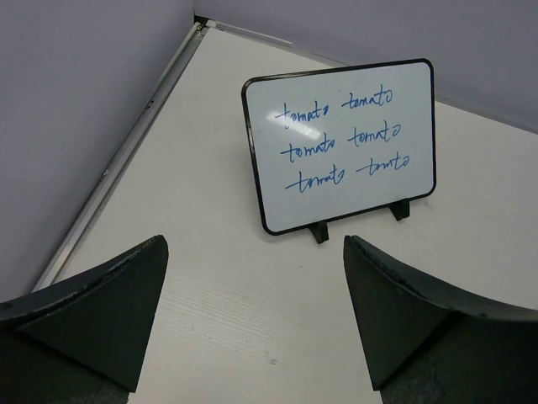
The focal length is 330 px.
<question>The gripper must shift which way to line up with the black clip near (318, 229), left or right?</question>
<answer>right</answer>
<question>Would you say the whiteboard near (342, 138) is left or right of the gripper?</question>
<answer>right</answer>
<question>how much further does the gripper need to advance to be level with the black clip near (318, 229)
In centimetres, please.</question>
<answer>19.3 cm</answer>
<question>How far does the TCP still need to travel forward to reach the level of the whiteboard? In centimetres, please.</question>
<answer>28.7 cm</answer>
